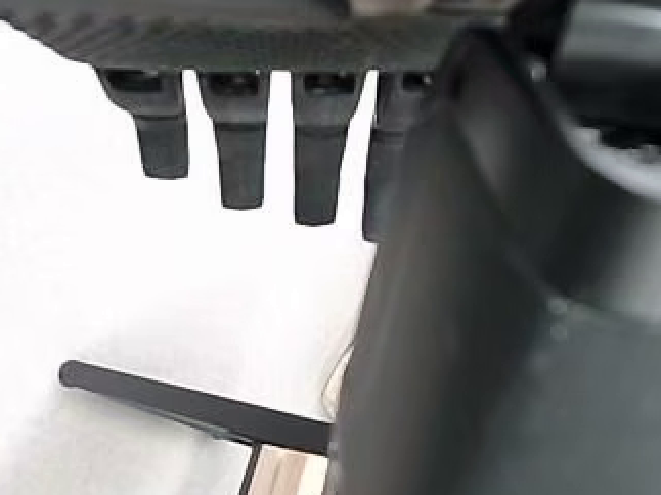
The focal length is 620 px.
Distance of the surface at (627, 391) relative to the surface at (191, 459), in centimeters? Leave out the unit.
87.3
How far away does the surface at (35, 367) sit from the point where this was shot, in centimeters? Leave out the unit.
65.3
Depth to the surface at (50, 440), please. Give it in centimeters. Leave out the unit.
66.5
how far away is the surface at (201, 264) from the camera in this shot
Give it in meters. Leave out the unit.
0.862
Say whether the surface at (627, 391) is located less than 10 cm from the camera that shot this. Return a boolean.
true
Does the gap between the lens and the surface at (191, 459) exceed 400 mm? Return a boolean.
true
